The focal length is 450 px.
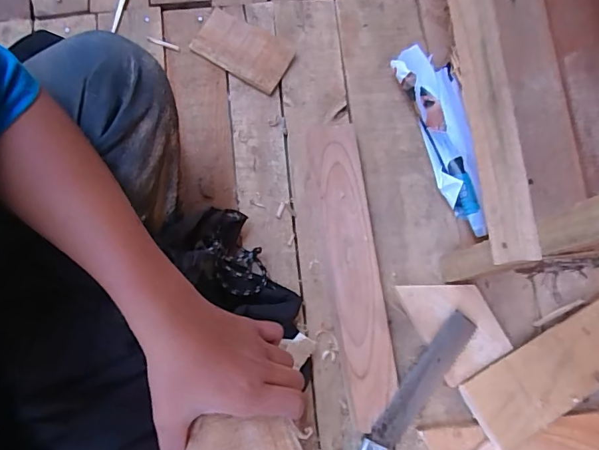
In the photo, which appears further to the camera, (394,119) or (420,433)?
(394,119)

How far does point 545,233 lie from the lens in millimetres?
408

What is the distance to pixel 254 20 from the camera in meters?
0.640

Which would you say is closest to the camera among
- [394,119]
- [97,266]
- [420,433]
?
[97,266]

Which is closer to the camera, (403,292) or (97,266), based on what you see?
(97,266)

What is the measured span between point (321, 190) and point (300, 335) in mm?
185

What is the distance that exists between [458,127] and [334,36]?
0.705ft

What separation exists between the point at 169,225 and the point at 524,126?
1.636 feet

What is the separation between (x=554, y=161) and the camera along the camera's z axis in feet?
2.094

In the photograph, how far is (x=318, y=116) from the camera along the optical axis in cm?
61.5

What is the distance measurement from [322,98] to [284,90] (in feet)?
0.174

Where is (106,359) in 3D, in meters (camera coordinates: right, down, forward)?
(-0.177, 0.123, 0.394)

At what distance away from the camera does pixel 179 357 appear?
318 mm

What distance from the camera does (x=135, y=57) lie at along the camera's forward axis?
15.22 inches

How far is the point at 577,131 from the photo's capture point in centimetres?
64.9

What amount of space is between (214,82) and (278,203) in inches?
7.70

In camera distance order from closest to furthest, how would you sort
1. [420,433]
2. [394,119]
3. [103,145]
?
[103,145] → [420,433] → [394,119]

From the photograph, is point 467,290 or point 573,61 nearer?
point 467,290

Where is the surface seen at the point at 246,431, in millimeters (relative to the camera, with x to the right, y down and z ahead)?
(-41, 156, 338)

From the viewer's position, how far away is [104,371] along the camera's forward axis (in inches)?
15.47

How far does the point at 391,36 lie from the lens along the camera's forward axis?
643 mm

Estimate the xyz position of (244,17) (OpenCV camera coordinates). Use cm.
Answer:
(-8.1, -30.2, 64.1)

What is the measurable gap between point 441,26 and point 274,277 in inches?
16.79
